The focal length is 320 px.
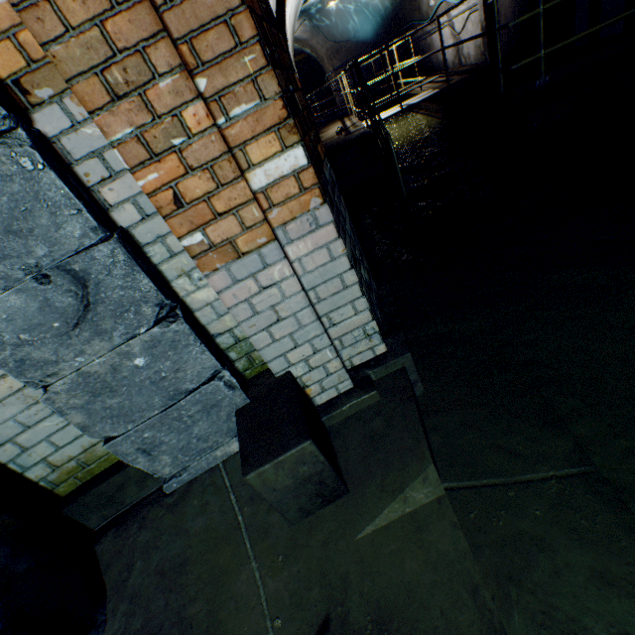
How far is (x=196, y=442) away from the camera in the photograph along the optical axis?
5.50ft

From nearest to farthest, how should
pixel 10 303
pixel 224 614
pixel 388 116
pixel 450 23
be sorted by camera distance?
pixel 10 303, pixel 224 614, pixel 388 116, pixel 450 23

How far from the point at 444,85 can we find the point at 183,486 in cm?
942

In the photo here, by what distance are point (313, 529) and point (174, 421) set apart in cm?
86

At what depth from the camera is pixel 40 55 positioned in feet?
3.42

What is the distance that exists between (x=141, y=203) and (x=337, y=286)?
0.99 metres

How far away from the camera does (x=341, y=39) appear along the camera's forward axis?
46.7ft

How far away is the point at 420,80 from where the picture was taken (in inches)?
317

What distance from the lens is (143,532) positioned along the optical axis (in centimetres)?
169

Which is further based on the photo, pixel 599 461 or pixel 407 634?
pixel 599 461

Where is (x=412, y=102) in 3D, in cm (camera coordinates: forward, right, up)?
(764, 228, 517)

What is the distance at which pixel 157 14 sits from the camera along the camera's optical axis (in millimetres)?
1027

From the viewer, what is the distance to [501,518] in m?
1.48

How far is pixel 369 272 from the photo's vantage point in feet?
8.34

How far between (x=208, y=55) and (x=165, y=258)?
0.80 metres

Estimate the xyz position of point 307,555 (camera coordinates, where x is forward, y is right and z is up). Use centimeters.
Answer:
(148, -5, -111)

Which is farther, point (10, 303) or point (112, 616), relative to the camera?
point (112, 616)

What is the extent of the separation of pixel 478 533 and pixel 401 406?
0.65 m

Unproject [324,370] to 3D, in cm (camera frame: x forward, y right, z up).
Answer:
(181, 4, -30)

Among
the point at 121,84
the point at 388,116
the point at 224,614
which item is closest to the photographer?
the point at 121,84

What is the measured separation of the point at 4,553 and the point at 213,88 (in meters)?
2.04

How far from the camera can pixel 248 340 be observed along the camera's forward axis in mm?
1729

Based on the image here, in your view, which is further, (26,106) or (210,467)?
(210,467)
